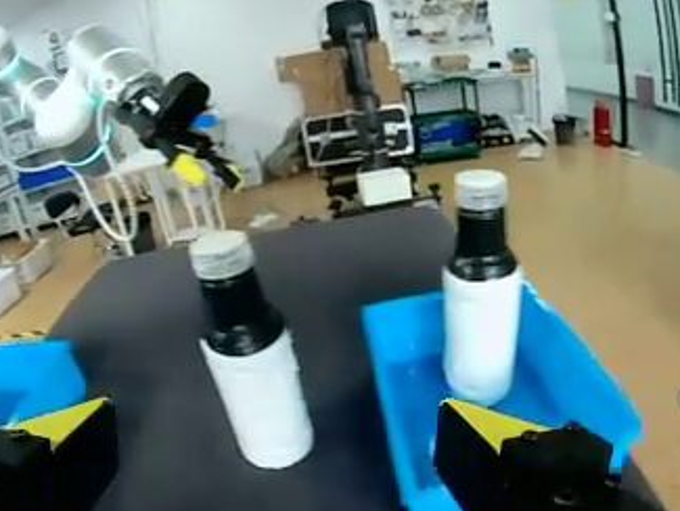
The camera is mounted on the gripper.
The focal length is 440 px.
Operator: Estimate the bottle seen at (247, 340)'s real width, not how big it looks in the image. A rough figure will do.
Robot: Looks like 6 centimetres.
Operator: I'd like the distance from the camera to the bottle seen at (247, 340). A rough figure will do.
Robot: Estimated at 30 centimetres.
